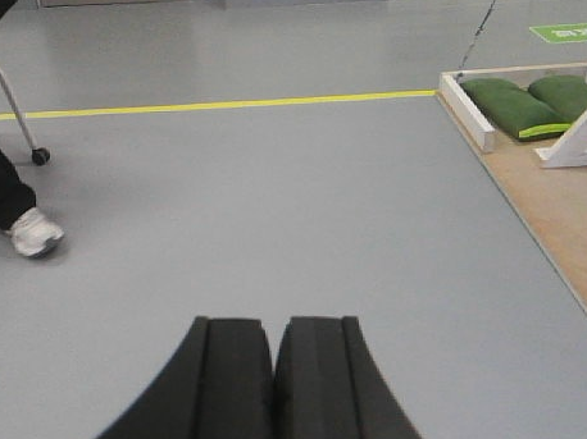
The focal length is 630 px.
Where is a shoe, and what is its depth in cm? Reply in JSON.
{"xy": [35, 234], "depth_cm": 168.6}
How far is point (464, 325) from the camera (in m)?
1.395
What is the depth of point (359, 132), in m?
2.254
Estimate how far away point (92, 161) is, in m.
2.183
